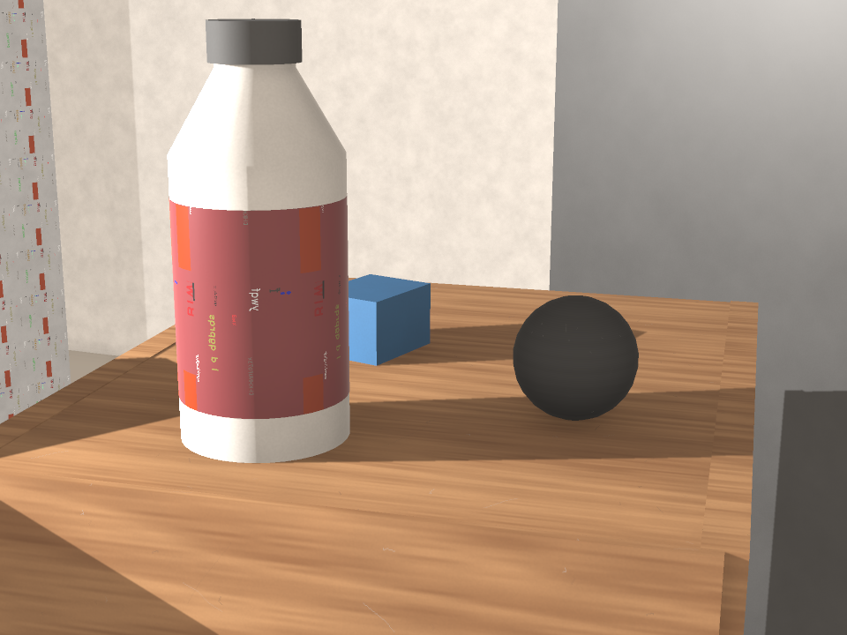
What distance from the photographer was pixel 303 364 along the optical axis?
0.399 meters

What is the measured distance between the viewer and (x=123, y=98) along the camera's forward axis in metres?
4.042

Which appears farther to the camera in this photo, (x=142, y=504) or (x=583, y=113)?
(x=583, y=113)

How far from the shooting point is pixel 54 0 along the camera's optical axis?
4.046 meters

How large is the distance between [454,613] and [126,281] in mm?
3980

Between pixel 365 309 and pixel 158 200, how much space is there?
3.703 meters

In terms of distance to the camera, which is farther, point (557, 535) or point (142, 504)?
point (142, 504)

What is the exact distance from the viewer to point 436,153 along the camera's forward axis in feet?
12.185

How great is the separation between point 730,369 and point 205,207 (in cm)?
22.9

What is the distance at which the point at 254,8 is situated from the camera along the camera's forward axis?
380.6 centimetres

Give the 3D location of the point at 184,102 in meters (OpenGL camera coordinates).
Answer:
(-0.755, 0.679, -3.968)

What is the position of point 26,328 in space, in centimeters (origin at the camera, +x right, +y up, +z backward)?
(-99.1, -2.8, -313.6)

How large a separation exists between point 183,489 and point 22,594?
6.9 centimetres

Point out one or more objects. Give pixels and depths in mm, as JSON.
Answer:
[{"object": "bottle", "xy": [259, 255], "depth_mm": 386}, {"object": "ball", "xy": [575, 357], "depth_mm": 420}]

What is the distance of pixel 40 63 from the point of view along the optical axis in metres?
3.034

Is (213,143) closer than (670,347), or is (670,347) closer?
(213,143)

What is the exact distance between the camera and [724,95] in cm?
81.2

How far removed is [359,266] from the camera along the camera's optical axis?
389.1cm
